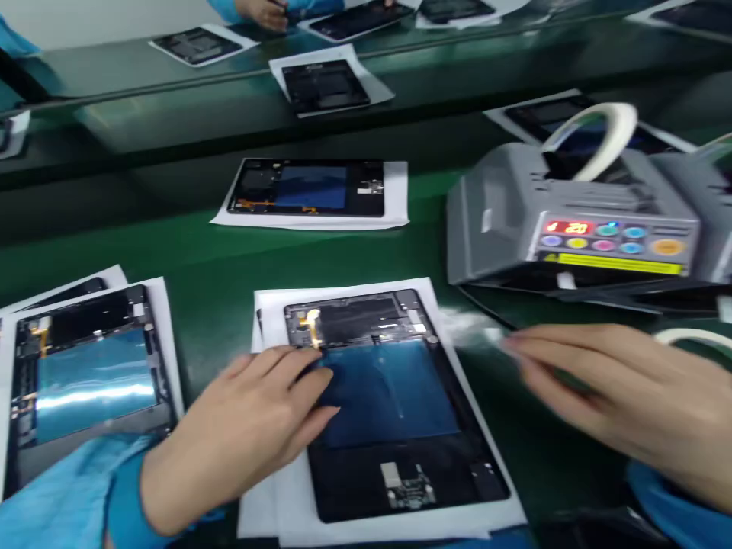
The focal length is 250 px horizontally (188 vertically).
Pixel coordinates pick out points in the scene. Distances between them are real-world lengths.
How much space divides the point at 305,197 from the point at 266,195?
6.3 cm

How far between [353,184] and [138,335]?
404 mm

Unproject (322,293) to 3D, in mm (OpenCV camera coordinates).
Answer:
(-52, 29, 287)

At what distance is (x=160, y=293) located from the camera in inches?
10.21

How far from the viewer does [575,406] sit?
176mm

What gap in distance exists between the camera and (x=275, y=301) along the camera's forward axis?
0.27 meters

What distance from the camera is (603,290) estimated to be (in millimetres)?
286

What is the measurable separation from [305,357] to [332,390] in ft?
0.28

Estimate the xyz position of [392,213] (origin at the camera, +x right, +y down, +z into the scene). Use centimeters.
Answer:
(3.3, -11.6, 37.4)

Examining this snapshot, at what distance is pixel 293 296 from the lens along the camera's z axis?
0.28 metres

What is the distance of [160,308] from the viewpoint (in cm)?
25.0

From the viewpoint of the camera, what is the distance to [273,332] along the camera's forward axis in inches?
10.10

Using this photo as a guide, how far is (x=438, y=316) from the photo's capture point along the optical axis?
0.987 feet

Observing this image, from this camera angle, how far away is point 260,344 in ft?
0.82

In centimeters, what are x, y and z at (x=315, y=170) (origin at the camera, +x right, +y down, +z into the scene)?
(-8.7, -23.0, 40.8)
